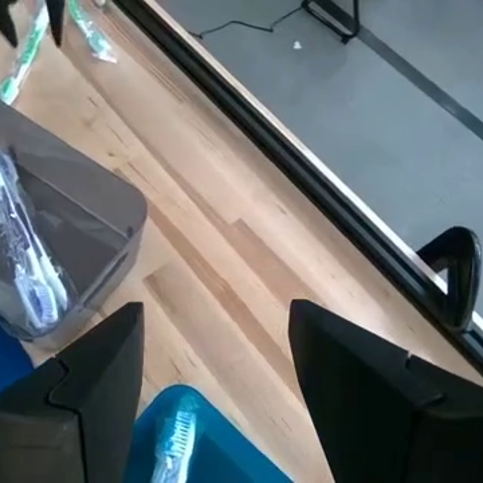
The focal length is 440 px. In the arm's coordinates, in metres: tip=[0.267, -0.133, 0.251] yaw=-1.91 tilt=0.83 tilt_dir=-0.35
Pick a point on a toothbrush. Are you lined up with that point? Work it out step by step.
Toothbrush: at (176, 443)
Spot straight below the gripper: (195, 407)
Offset right in the picture ~ -0.013 m
Offset up in the picture ~ -0.021 m
Picture right, in the arm's axes = (cos(yaw), sin(yaw)) = (cos(-1.91), sin(-1.91)) = (-0.333, -0.943)
Picture up, in the arm's axes = (-sin(yaw), cos(yaw)) = (0.943, -0.333)
Move = offset right * picture right + offset up * picture up = -0.013 * (-0.333, -0.943) + (-0.021) * (0.943, -0.333) = (-0.015, 0.019) m
Goal = tip + move = (0.267, -0.133) + (-0.015, 0.019) = (0.252, -0.114) m
Length of the move = sqrt((-0.015)**2 + 0.019**2) = 0.024 m
Lined up (within 0.02 m)? 0.024 >= 0.02, so no
